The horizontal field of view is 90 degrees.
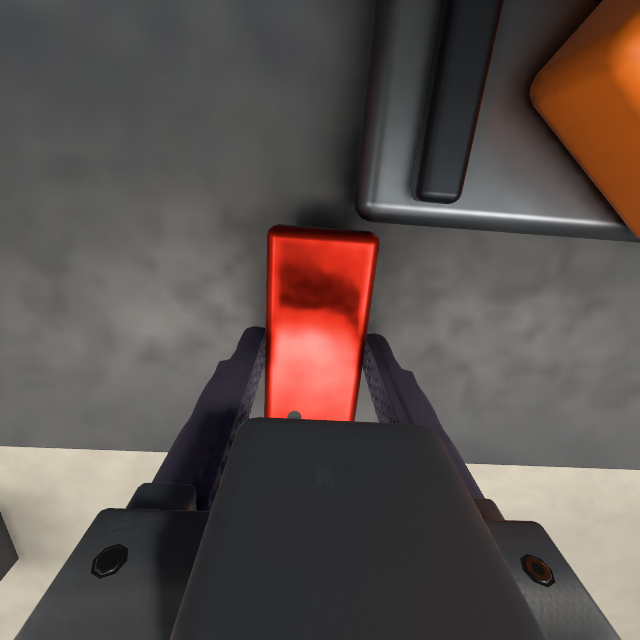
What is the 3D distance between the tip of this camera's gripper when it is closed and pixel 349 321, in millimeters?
28

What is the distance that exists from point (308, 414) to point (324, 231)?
9.4 centimetres

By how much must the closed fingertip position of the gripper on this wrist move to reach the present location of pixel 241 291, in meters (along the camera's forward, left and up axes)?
(0.007, 0.041, 0.029)

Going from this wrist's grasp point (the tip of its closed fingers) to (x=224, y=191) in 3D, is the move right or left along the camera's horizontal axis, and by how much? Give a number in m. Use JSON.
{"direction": "left", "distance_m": 0.044}

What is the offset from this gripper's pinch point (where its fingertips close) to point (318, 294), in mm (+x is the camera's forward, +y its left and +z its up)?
(-24, -2, 25)

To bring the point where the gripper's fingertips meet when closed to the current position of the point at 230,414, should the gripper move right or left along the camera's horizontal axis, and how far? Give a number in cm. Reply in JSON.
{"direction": "left", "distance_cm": 2.5}

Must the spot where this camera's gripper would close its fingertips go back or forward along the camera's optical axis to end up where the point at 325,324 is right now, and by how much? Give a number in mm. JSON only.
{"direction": "back", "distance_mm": 19}

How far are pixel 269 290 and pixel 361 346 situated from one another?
5.2cm

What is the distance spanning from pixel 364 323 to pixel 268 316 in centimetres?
4.5

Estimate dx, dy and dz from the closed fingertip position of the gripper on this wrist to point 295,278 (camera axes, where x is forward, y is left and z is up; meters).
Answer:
(-0.027, 0.008, 0.031)

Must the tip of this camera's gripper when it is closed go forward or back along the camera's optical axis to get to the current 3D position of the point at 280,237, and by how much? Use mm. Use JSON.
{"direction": "back", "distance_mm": 33}

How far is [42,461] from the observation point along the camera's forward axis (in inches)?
51.05

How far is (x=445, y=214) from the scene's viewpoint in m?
0.14

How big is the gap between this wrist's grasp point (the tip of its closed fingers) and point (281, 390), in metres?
0.03

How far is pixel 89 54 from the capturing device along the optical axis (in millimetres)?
136

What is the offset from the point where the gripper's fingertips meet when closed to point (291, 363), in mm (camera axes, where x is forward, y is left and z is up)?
(-12, 11, -8)

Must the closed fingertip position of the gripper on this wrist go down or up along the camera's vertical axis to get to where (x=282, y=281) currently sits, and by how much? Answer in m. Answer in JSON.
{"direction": "up", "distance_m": 0.030}

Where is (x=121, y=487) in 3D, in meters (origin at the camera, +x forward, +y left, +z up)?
(1.358, 0.848, -0.715)

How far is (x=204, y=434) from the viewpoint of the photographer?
0.288 ft

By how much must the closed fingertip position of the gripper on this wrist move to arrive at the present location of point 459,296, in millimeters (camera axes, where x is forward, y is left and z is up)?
(12, -82, 26)
